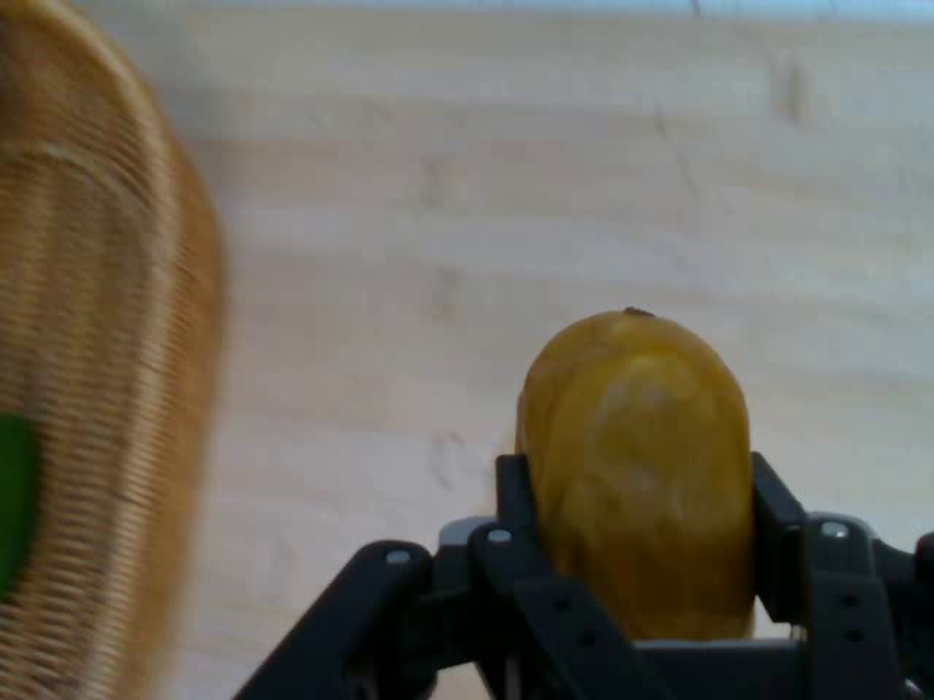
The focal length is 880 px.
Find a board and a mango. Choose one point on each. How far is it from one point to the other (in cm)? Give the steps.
Board: pixel (480, 219), depth ≈ 37.4 cm
Mango: pixel (637, 468), depth ≈ 15.3 cm
Offset in the image plane ≈ 8.0 cm
Depth offset = 37.4 − 15.3 = 22.1 cm
Distance = √(offset in the image plane² + depth offset²) = √(8.0² + 22.1²) = 23.5 cm
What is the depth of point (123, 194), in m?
0.40
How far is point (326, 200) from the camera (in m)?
0.39
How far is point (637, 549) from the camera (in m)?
0.15
